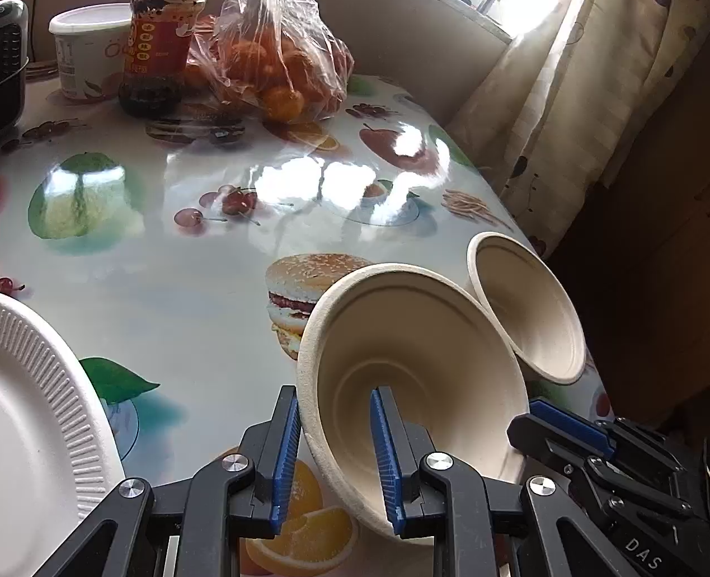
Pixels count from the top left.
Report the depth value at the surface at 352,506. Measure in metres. Roughly 0.097 metres from the viewpoint.
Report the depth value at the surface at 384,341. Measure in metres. Roughly 0.179 metres from the viewpoint.
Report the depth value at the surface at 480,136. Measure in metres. Roughly 0.647 metres from the viewpoint.
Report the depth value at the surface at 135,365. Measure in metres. Roughly 0.138 metres from the viewpoint.
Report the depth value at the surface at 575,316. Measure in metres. Roughly 0.250 metres from the viewpoint.
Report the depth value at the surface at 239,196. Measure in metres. Roughly 0.230 metres from the viewpoint.
